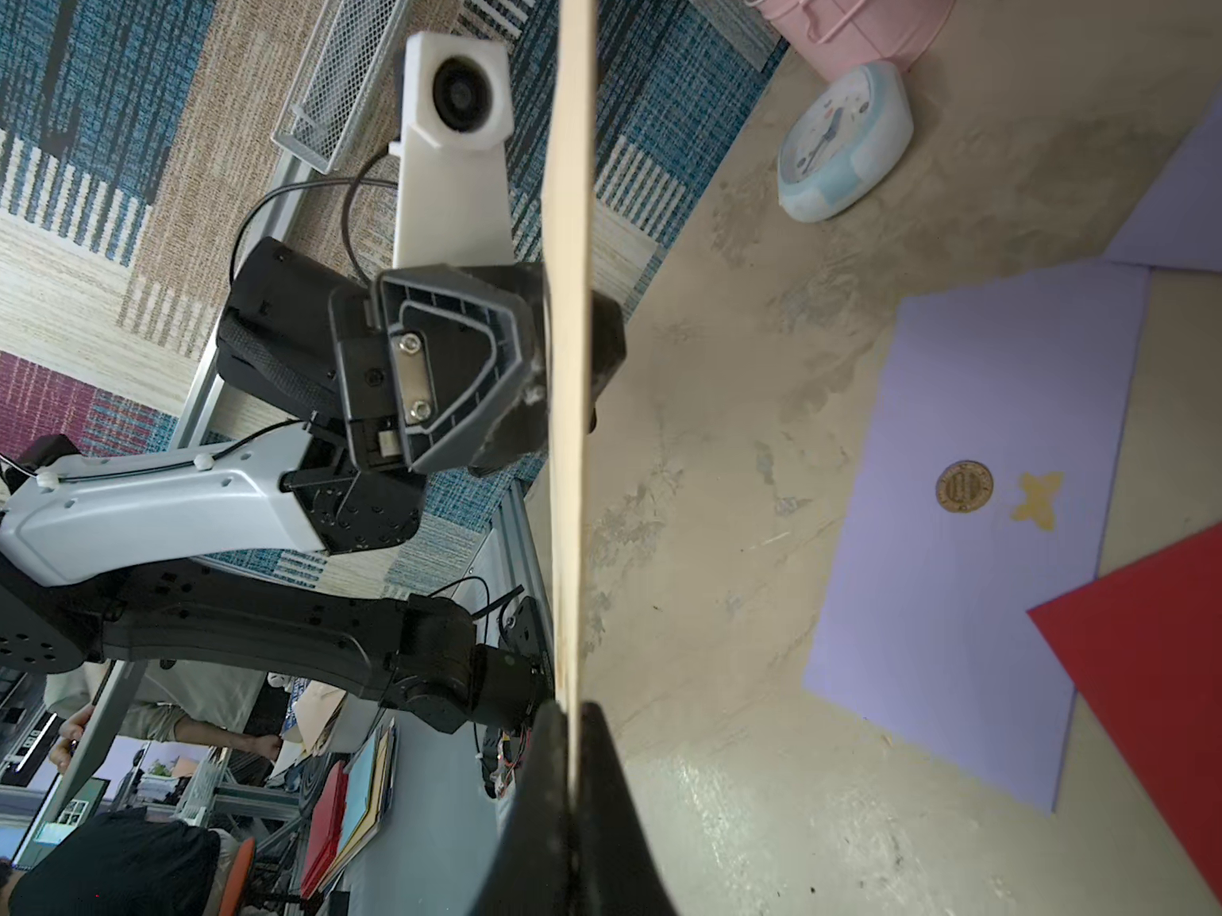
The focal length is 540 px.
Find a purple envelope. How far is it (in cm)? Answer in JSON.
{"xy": [1008, 371], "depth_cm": 26.0}
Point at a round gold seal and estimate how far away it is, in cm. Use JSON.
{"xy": [966, 484], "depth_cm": 25.7}
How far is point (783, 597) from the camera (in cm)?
32.3
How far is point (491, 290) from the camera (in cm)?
16.7
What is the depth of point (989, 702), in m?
0.220
